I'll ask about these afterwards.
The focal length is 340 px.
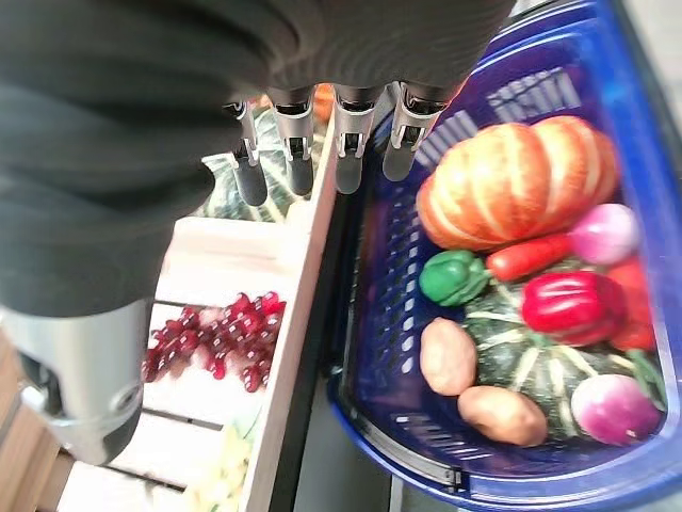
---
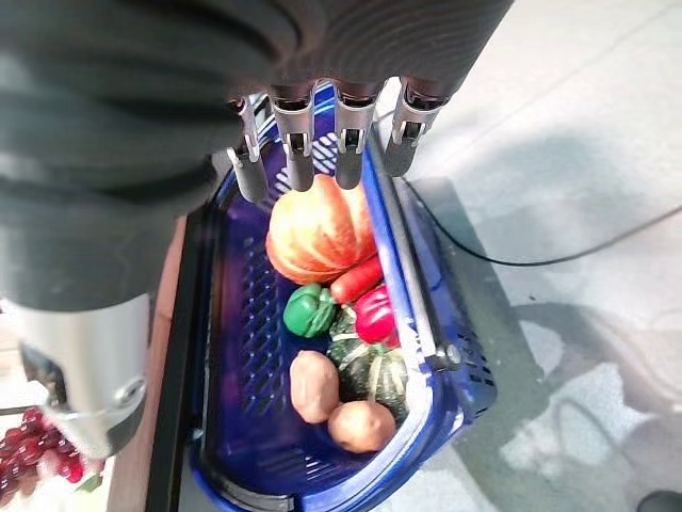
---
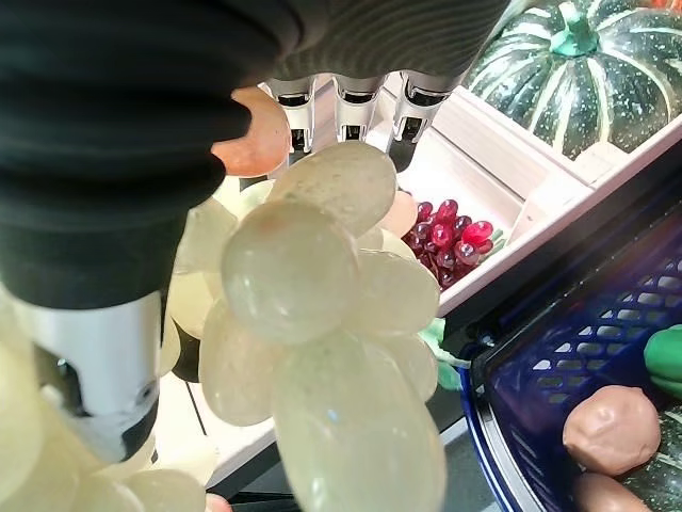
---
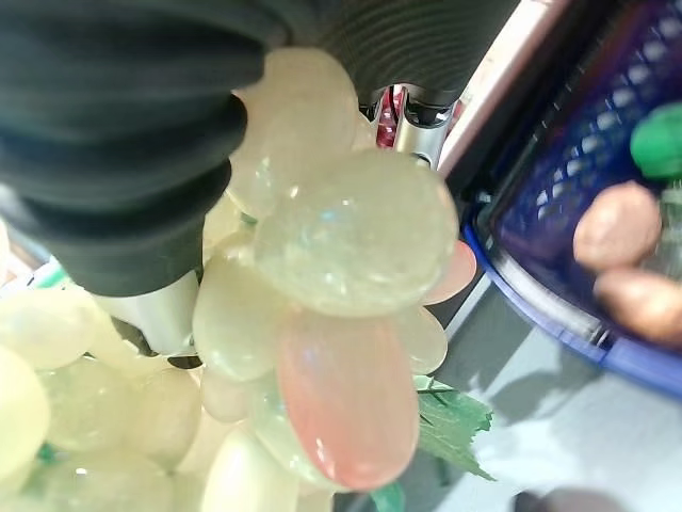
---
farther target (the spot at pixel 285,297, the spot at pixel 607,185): spot at pixel 607,185
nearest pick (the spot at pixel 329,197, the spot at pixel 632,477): spot at pixel 329,197
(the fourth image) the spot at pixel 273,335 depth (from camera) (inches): 3
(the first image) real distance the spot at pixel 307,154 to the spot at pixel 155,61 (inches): 4
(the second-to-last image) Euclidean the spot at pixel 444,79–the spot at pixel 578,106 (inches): 12
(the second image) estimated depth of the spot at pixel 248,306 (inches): 19
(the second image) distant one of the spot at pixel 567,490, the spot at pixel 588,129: spot at pixel 588,129
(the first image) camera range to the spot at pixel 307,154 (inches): 6
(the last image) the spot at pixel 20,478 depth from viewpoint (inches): 3
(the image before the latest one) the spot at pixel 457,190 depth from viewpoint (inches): 17
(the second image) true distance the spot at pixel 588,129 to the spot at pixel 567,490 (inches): 20
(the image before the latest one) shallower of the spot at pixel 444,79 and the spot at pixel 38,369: spot at pixel 38,369
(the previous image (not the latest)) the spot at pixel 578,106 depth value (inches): 12
